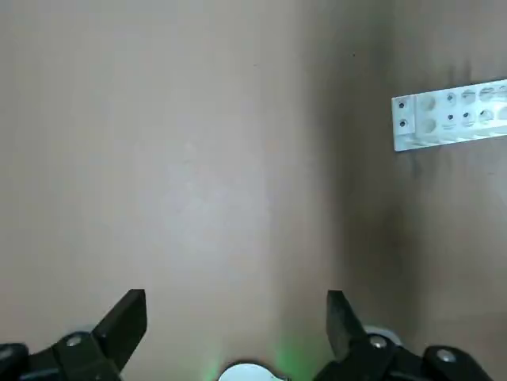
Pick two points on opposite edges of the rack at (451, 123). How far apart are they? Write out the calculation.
Actual size ≈ 9.8 cm
Edges: (446, 89), (454, 142)
Apparent size = sqrt((454 - 446)^2 + (142 - 89)^2) = 54 px
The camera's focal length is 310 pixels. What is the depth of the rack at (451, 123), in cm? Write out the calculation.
Depth = focal length * actual size / apparent size = 310 * 9.8 / 54 = 56.3 cm
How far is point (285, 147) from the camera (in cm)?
59.3
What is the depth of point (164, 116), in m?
0.584
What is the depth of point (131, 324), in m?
0.125
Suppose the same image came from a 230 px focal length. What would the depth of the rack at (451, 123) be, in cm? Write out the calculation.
Depth = focal length * actual size / apparent size = 230 * 9.8 / 54 = 41.7 cm
